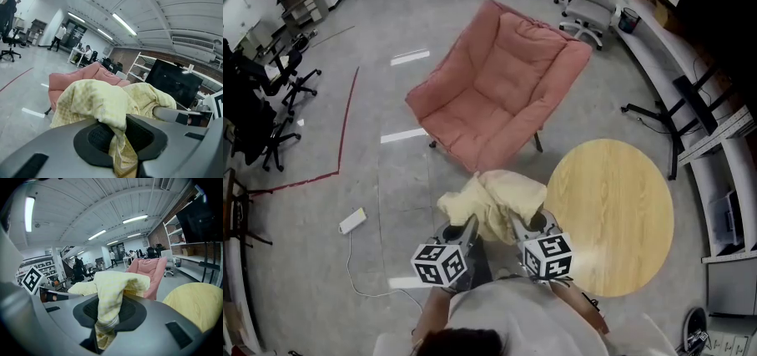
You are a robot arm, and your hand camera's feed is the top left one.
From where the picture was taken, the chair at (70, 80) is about 0.7 meters away.
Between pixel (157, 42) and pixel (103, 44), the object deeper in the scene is pixel (103, 44).
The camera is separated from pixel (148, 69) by 2.1 meters.
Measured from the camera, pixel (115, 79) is 0.9 meters away.
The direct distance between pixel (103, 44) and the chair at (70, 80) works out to 5.3 meters.
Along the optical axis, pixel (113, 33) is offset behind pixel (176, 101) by 2.8 meters.
